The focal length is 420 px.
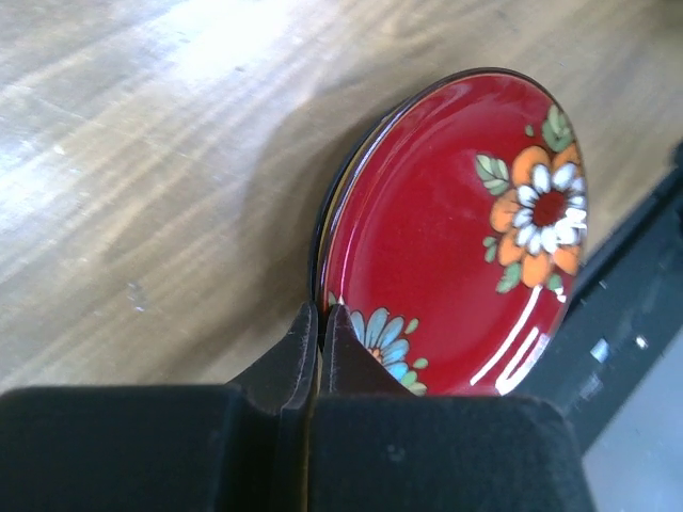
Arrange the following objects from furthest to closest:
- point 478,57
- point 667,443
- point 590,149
point 667,443, point 590,149, point 478,57

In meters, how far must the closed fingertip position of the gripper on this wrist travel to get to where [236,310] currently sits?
0.042

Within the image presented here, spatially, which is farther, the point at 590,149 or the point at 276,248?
the point at 590,149

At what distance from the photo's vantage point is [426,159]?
17.3cm

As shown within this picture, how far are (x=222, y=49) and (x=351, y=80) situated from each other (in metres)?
0.052

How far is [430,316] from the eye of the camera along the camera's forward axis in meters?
0.192

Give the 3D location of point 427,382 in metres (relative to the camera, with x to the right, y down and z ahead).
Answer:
(0.039, 0.057, 0.196)

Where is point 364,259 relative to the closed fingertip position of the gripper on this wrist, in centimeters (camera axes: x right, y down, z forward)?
(1.4, -1.9, 1.7)

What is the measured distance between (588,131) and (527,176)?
0.289 ft

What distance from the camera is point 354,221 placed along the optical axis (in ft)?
0.508

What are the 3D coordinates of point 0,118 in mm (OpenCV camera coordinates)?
(-101, -42, 121)

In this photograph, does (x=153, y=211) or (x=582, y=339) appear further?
(x=582, y=339)

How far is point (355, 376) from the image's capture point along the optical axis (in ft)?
0.274

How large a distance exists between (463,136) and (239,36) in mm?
96

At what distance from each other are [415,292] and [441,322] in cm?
2.3

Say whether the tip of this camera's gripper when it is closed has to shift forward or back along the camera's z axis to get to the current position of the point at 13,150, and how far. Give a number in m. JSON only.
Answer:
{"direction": "back", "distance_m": 0.025}

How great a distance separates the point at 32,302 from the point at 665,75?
372mm

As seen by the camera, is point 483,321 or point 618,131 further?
point 618,131

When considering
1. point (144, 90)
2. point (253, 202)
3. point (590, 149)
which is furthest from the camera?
point (590, 149)

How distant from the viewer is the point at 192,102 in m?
0.145

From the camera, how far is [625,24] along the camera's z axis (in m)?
0.246

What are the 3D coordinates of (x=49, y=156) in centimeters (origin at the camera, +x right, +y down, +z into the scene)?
(-9.2, -3.3, 12.9)

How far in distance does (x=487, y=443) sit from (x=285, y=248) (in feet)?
0.483

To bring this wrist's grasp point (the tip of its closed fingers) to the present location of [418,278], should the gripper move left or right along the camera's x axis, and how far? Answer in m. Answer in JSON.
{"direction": "right", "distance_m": 0.039}

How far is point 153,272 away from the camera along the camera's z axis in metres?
0.150

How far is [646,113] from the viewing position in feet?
0.901

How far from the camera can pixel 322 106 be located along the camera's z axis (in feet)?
0.549
